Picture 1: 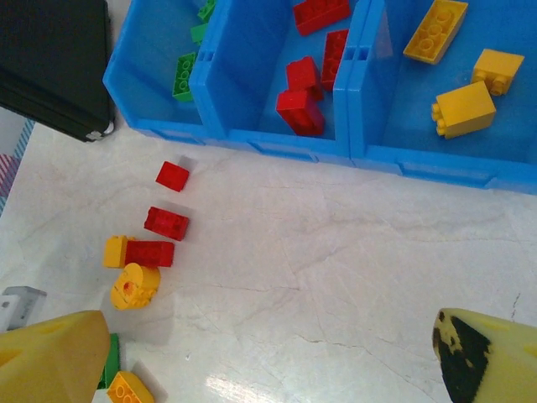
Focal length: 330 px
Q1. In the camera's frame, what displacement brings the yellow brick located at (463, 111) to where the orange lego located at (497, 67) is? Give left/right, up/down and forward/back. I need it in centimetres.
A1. right by 2.7, up by 3.7 and back by 0.3

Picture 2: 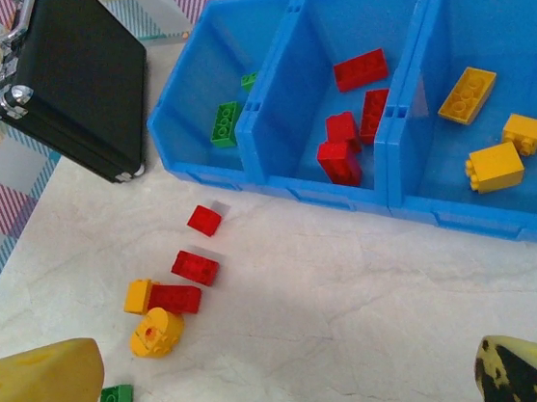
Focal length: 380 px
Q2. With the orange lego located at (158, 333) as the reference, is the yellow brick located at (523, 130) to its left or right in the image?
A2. right

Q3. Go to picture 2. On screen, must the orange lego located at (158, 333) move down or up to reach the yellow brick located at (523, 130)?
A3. up

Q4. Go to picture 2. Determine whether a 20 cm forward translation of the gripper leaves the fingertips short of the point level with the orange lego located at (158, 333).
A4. yes

